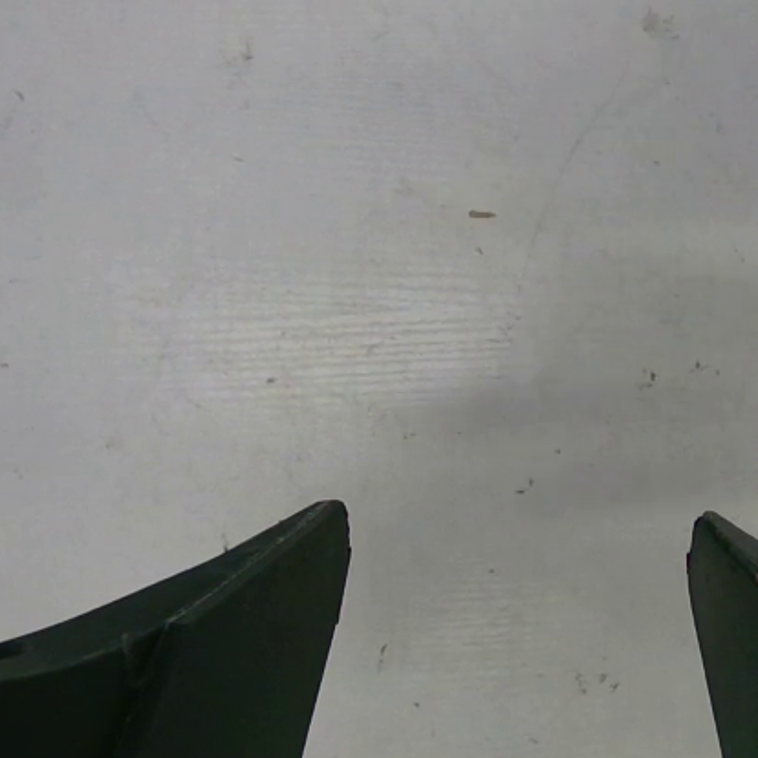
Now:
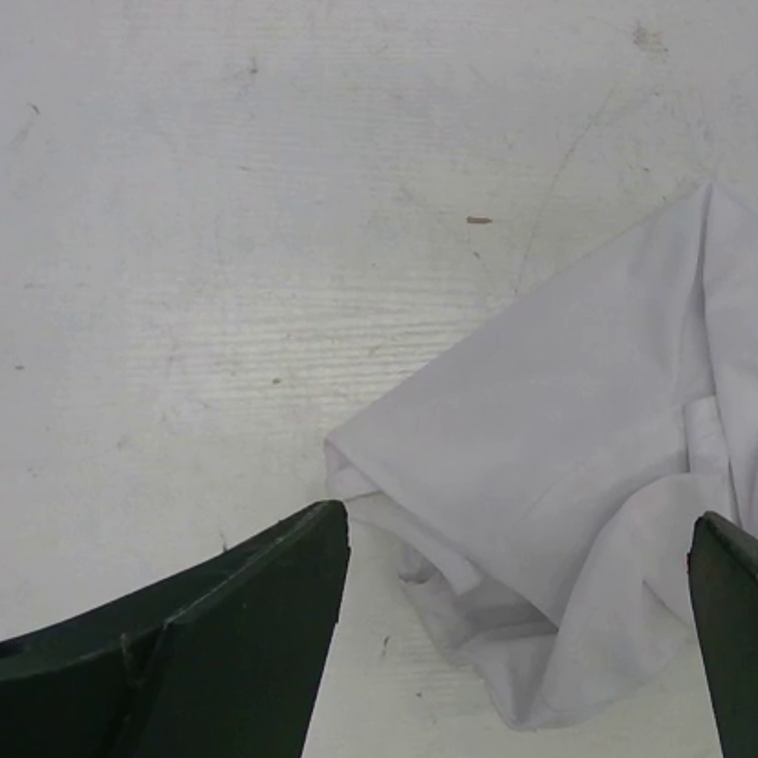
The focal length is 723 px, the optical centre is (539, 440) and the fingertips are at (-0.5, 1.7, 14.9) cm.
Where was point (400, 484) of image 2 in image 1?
[400, 485]
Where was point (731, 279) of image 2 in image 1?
[741, 277]
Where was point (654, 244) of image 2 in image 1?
[663, 240]
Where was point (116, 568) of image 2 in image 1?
[104, 570]
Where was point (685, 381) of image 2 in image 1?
[692, 378]
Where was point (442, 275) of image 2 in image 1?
[443, 271]
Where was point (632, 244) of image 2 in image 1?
[640, 240]
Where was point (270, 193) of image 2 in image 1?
[264, 185]
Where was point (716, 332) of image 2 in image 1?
[723, 331]
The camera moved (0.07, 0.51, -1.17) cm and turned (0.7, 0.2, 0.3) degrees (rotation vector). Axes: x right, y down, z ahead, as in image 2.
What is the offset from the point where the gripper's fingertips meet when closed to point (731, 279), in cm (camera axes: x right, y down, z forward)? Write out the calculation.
In image 1: (741, 277)
Lens distortion: small
With the camera's turn undone = (741, 277) rotated by (-0.7, -0.2, -0.3) degrees = (737, 285)
Disparity in x = 737 - 731 = 6 px, too small to triangulate
Depth by eye: about 34.1 cm
Right of the camera = (x - centre x) * depth / focal length = (731 - 539) * 34.1 / 723 = 9.1 cm
Down from the camera = (y - centre y) * depth / focal length = (279 - 440) * 34.1 / 723 = -7.6 cm
Offset = (right, down, depth) - fingertips = (9.1, -7.6, 34.1) - (-0.5, 1.7, 14.9) = (9.6, -9.3, 19.2) cm
Would closing now pinch that exact spot? no
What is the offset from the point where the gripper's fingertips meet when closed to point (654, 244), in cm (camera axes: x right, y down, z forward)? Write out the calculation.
In image 1: (663, 240)
Lens distortion: small
With the camera's turn undone = (663, 240) rotated by (-0.7, -0.2, -0.3) degrees = (659, 249)
Disparity in x = 659 - 654 = 5 px, too small to triangulate
Depth by eye: about 36.5 cm
Right of the camera = (x - centre x) * depth / focal length = (654 - 539) * 36.5 / 723 = 5.8 cm
Down from the camera = (y - centre y) * depth / focal length = (244 - 440) * 36.5 / 723 = -9.9 cm
Offset = (right, down, depth) - fingertips = (5.8, -9.9, 36.5) - (-0.5, 1.7, 14.9) = (6.3, -11.6, 21.6) cm
Would closing now pinch that exact spot? no
